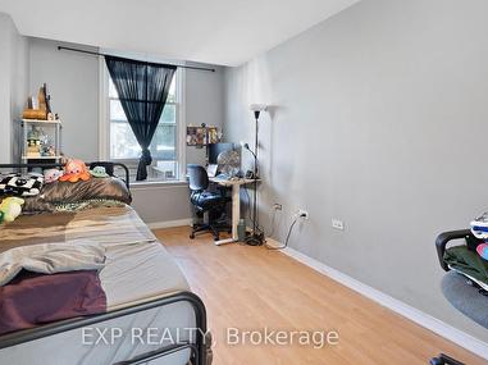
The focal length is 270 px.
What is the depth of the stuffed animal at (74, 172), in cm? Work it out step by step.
Edges: (59, 176), (90, 176)
Actual span ≈ 27.0 cm
Span in the image = 90 - 59 = 31 px
Depth = focal length * actual span / span in the image = 270 * 27.0 / 31 = 235.2 cm
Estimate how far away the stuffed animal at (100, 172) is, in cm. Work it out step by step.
Edges: (90, 174), (109, 174)
Actual span ≈ 17.3 cm
Span in the image = 109 - 90 = 19 px
Depth = focal length * actual span / span in the image = 270 * 17.3 / 19 = 245.8 cm
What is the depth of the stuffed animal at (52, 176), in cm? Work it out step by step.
Edges: (43, 174), (62, 174)
Actual span ≈ 17.0 cm
Span in the image = 62 - 43 = 19 px
Depth = focal length * actual span / span in the image = 270 * 17.0 / 19 = 241.6 cm
